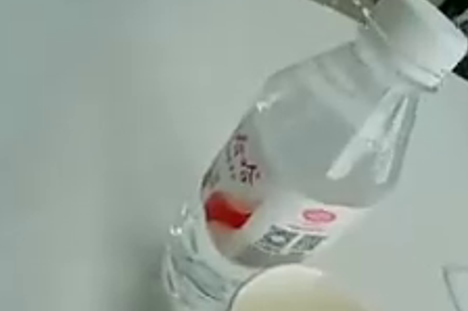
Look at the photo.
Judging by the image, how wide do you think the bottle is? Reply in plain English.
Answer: Probably around 6.5 centimetres.
